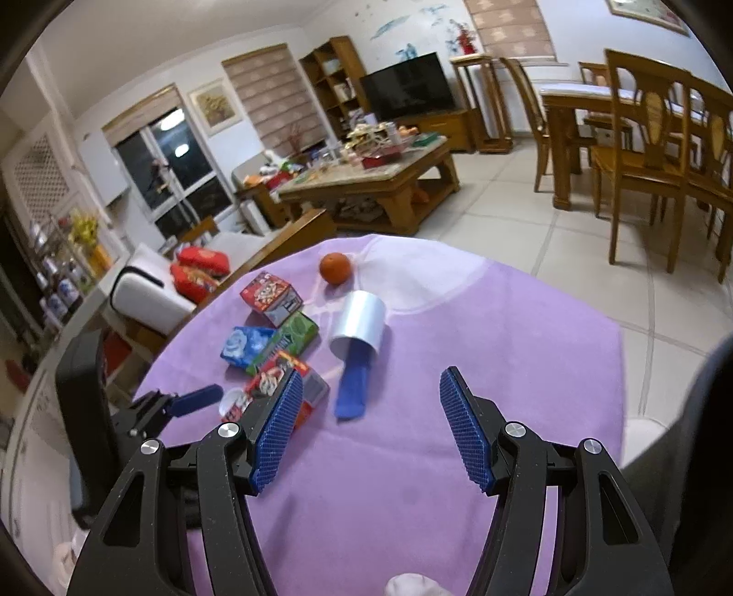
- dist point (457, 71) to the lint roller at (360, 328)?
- 318.7 cm
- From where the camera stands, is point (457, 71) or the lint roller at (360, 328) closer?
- the lint roller at (360, 328)
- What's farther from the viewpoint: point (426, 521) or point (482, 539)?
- point (426, 521)
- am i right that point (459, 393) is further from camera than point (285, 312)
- no
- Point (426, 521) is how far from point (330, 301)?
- 24.5 cm
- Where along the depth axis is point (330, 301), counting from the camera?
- 32.1 cm
